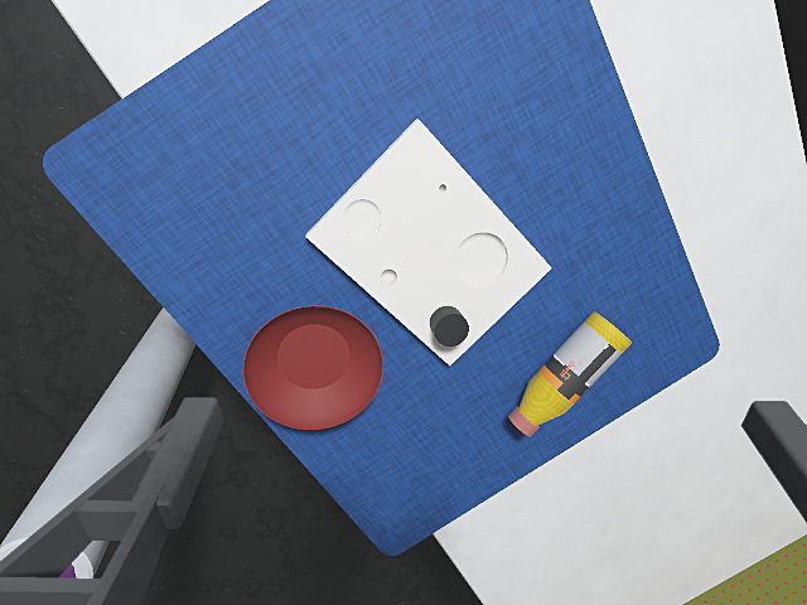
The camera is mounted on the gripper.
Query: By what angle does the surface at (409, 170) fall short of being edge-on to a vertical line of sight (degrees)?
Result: around 90°
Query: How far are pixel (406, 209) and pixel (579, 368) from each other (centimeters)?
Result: around 22 cm
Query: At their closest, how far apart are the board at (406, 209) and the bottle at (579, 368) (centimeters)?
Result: around 7 cm
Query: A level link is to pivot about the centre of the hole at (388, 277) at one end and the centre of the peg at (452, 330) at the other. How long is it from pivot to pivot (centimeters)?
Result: around 7 cm
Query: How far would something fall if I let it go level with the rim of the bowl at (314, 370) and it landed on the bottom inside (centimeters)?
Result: around 3 cm
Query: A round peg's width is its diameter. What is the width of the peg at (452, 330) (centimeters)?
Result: around 3 cm
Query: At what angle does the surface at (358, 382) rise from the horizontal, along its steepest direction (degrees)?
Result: around 40°
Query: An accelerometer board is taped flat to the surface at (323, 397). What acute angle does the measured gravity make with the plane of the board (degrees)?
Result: around 54°
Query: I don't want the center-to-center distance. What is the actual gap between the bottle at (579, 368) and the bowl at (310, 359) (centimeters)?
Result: around 15 cm
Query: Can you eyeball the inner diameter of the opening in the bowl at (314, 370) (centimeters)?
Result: around 12 cm
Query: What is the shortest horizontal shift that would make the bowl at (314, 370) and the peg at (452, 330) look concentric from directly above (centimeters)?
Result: around 13 cm
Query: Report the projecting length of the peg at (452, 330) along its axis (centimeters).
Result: around 2 cm
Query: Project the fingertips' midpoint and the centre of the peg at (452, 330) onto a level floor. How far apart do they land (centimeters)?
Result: around 16 cm
